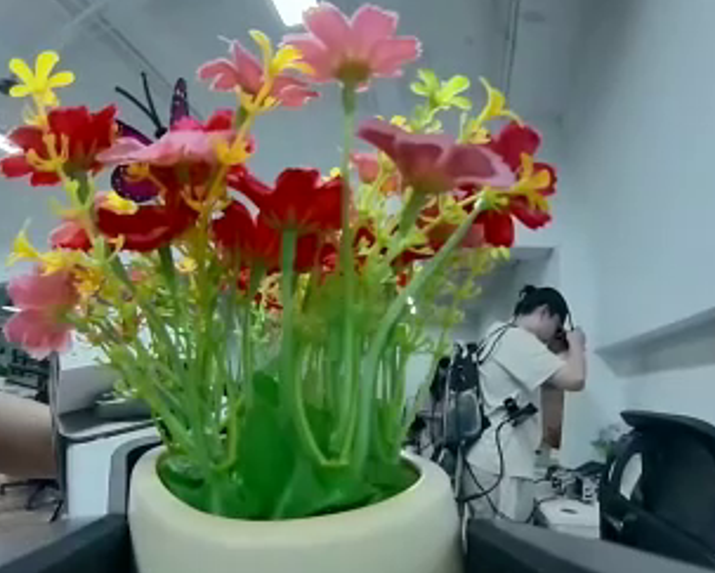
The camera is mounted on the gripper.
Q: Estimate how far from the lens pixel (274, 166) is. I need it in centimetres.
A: Somewhere near 299.7 cm.
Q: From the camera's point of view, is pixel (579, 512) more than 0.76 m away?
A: yes
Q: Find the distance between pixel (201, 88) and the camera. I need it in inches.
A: 105.8 in.
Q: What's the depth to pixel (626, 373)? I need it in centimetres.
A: About 174.9 cm.
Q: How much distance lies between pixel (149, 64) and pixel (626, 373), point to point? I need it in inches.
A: roughly 149.5 in
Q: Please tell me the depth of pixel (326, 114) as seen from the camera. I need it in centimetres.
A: Roughly 291.8 cm.
